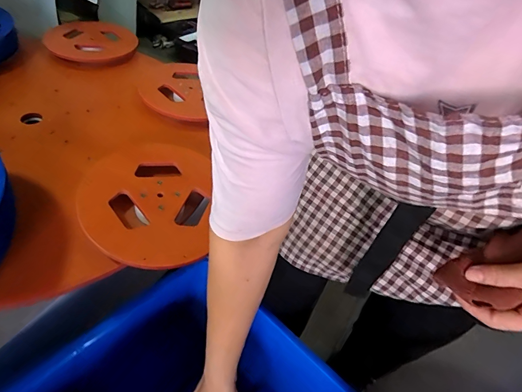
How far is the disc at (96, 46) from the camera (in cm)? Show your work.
Edge pixels: (41, 41), (138, 41)
True size: about 30.3 cm
Apparent size = 138 - 41 = 97 px
Focal length: about 340 px
Distance from the camera = focal length * true size / apparent size = 340 * 30.3 / 97 = 106.2 cm
